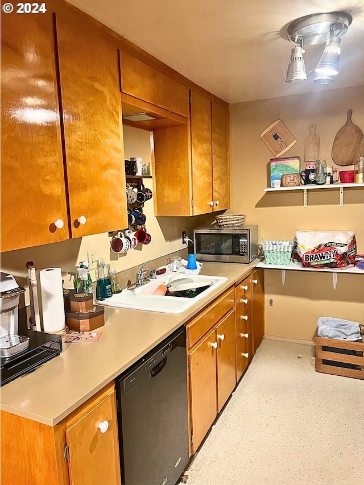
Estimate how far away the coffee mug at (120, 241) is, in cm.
235.7
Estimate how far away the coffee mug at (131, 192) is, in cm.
245.7
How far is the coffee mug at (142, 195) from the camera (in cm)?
255.1
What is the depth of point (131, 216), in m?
2.492
